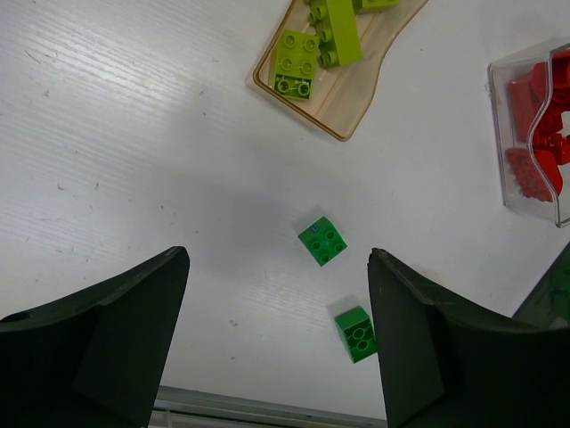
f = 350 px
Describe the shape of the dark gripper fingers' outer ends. They are blunt and wedge-like, with angled edges.
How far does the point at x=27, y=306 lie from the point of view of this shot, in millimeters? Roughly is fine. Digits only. 287
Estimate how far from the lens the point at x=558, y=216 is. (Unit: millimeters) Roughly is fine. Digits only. 324
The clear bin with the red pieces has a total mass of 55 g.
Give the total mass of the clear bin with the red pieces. 55 g
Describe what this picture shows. A robot gripper's two dark fingers are over a pale tabletop with two loose green toy bricks, a bin of lime-green bricks and a clear bin of red bricks.
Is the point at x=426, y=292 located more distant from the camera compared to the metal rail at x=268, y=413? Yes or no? no
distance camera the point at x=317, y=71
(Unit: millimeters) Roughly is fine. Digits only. 291
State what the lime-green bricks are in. The lime-green bricks are in a shallow, light-coloured bin.
